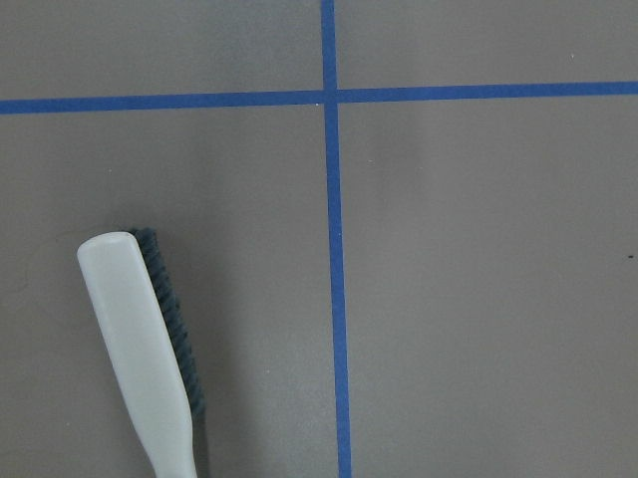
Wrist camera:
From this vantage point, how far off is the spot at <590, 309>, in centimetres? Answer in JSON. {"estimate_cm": 35.7}
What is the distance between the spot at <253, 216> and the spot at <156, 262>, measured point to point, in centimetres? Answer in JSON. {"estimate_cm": 7.8}
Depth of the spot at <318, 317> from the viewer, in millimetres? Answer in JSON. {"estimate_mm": 348}
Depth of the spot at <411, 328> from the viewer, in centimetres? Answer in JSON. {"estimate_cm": 35.2}
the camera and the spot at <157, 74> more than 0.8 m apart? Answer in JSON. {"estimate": false}
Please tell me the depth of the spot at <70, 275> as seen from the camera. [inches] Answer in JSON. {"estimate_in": 13.4}
